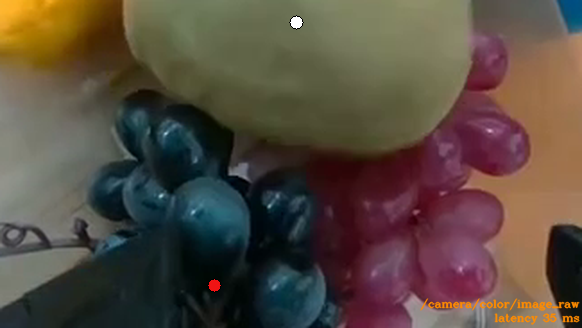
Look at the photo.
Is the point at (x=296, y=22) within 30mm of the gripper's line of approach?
nope
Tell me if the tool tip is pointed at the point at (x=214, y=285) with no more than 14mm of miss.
nope
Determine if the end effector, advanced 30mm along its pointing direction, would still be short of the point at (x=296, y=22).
nope
